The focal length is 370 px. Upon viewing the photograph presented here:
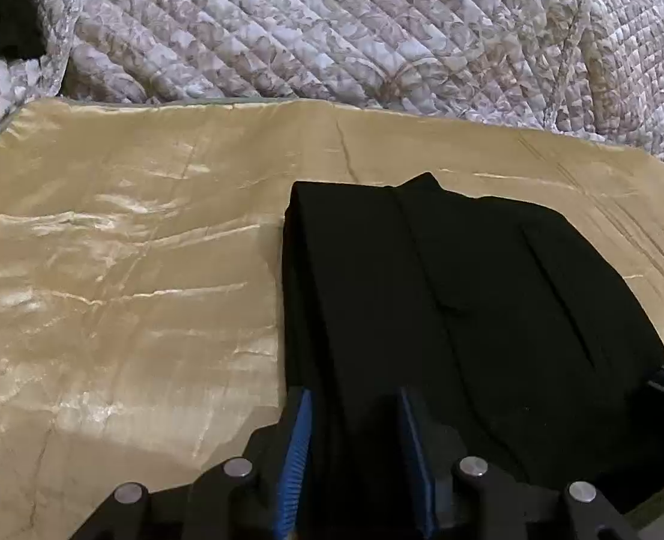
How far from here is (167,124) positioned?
14.03 inches

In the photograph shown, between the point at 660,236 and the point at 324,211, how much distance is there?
0.360 m

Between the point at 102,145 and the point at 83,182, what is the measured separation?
72 mm

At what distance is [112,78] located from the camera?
0.383 metres

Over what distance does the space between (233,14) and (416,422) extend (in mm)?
498

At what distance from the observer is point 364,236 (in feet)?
0.563

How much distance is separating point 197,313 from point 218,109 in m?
0.319

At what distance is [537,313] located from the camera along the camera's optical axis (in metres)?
0.152

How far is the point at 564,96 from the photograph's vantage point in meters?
0.486

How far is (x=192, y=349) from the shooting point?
154 mm

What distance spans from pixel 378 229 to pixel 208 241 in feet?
0.350

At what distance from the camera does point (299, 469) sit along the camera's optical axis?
8.5 centimetres

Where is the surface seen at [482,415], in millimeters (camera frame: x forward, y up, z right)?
(117, -51, 54)

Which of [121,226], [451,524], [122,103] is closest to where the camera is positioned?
[451,524]

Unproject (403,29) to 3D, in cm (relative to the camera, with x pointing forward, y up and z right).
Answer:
(41.3, 32.4, 9.1)

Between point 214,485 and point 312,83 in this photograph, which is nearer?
point 214,485

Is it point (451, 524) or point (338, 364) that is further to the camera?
point (338, 364)

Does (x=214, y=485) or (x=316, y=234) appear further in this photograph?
(x=316, y=234)

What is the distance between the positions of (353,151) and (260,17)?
25.6 centimetres

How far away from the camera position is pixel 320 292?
0.148 metres

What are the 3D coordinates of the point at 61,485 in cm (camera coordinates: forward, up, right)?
(9.4, -7.8, -10.6)

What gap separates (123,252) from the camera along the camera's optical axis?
0.212 m

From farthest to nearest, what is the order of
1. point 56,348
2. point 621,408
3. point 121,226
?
1. point 121,226
2. point 56,348
3. point 621,408
